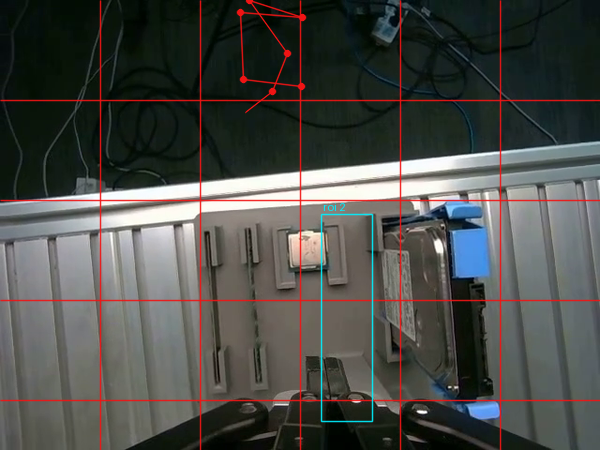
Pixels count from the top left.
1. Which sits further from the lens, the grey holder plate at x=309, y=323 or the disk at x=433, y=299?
the grey holder plate
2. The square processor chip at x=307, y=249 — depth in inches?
~13.2 inches
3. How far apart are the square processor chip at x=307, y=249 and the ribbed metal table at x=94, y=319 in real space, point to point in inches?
~8.3 inches
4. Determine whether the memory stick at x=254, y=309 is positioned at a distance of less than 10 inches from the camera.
no
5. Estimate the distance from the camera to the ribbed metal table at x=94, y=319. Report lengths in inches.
~13.6 inches
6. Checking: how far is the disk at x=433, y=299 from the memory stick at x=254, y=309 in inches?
~6.9 inches
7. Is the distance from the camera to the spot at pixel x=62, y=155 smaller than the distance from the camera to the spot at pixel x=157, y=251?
no
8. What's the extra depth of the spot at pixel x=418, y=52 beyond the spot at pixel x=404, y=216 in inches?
~35.7 inches
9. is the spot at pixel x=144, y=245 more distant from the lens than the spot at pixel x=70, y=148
no
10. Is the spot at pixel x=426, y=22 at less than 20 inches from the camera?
no
